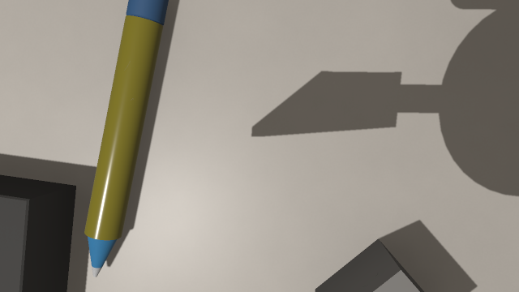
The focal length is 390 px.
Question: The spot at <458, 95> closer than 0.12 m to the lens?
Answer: no

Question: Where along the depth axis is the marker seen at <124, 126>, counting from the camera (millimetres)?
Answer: about 188 mm

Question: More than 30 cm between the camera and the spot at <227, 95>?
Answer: no

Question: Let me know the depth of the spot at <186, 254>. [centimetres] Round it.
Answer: about 21 cm

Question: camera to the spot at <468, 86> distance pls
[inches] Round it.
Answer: about 7 in

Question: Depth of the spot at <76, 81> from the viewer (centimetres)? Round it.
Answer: about 21 cm

